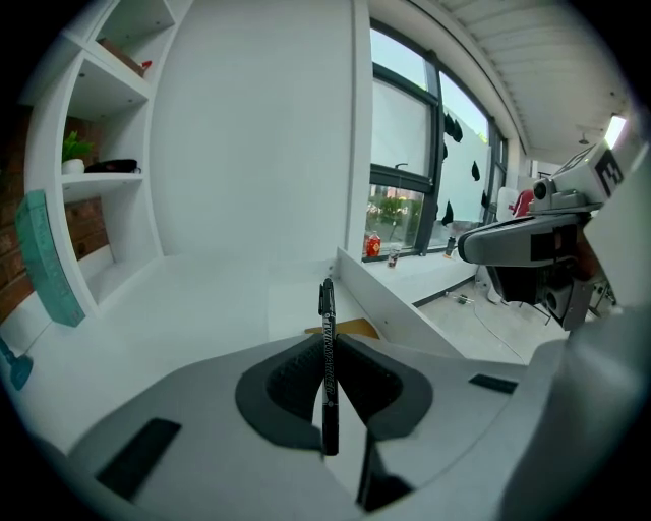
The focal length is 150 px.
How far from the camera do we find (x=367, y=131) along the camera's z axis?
56.9 cm

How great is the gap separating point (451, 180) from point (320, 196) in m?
1.688

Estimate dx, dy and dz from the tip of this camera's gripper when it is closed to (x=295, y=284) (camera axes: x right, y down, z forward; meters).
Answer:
(-0.116, 0.033, 0.387)

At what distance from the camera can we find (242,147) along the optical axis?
0.430m

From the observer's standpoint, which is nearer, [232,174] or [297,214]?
[232,174]

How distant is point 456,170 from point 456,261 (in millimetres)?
1050

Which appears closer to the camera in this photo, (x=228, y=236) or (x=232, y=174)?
(x=232, y=174)

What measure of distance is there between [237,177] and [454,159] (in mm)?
2064

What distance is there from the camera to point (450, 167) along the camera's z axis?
1.259m

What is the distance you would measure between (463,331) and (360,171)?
154.1cm

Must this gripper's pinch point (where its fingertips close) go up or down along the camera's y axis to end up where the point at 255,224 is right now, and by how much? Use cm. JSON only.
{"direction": "up", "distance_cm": 18.6}

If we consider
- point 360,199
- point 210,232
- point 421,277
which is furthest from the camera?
point 421,277

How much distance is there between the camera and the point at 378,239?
1.196 metres

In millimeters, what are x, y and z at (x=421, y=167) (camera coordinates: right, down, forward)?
(825, -804, 1117)

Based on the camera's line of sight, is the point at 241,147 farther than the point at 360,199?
No

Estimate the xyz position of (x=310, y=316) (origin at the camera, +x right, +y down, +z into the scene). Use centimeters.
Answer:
(-4.4, 14.8, 37.0)

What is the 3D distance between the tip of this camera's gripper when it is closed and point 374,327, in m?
0.282

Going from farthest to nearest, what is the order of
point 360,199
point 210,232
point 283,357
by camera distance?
point 360,199, point 210,232, point 283,357

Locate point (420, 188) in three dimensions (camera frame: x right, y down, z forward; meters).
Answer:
(0.804, -0.607, 1.153)

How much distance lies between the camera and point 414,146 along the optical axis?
1.014 metres

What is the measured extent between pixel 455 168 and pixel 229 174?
2114 mm

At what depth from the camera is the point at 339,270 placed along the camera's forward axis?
535 millimetres

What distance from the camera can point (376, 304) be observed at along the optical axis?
340mm

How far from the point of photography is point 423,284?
1.201m

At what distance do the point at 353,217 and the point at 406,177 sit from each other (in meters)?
0.737

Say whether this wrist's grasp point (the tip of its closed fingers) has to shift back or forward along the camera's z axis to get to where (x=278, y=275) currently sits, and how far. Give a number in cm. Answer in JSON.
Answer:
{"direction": "forward", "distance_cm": 35.8}

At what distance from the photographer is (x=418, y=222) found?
139.4 centimetres
